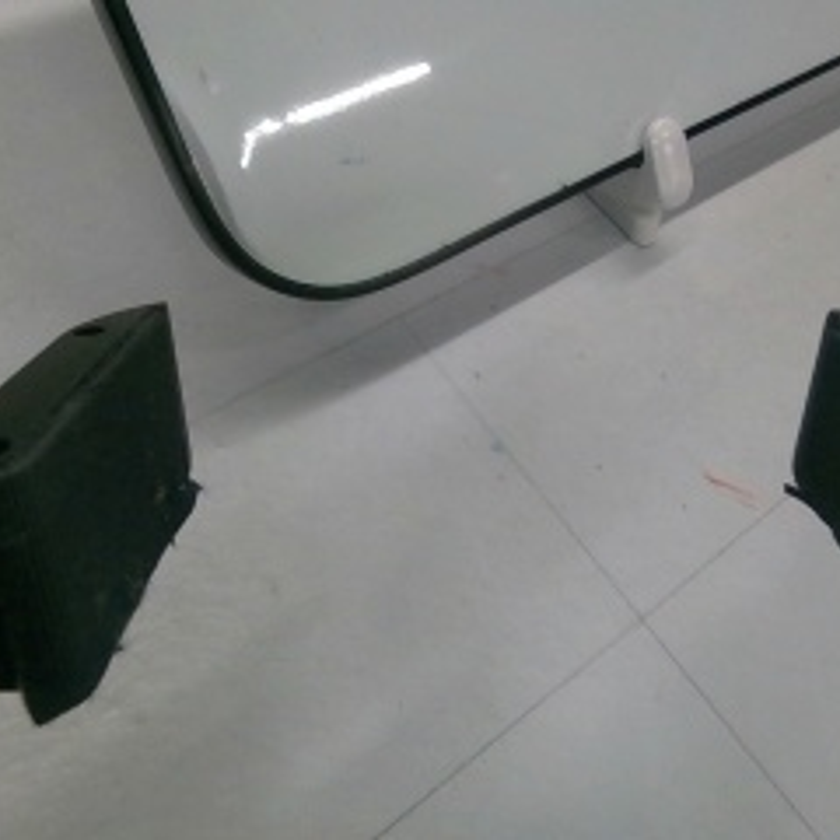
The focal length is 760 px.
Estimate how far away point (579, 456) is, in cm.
18.0
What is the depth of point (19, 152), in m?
0.198
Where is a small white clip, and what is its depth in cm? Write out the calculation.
Position in the image: (642, 194)
Opposite edges: (613, 223), (685, 146)
Span in pixels = √((685 - 613)² + (223 - 146)²) = 105 px
True span ≈ 2.9 cm
Depth = focal length × true span / span in pixels = 760 × 2.9 / 105 = 21.0 cm
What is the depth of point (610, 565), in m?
0.168
